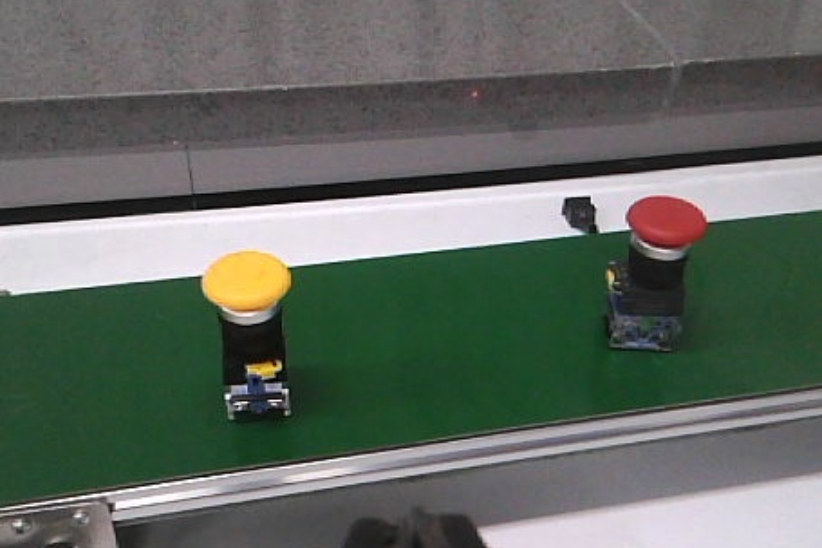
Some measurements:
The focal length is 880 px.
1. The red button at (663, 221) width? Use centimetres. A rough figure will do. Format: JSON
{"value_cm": 4}
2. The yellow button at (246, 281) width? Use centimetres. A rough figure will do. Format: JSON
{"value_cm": 4}
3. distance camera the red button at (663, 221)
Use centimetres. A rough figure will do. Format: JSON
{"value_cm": 42}
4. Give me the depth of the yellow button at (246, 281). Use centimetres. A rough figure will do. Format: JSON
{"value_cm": 39}
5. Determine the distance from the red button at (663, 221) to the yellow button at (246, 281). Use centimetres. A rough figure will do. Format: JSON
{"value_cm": 20}
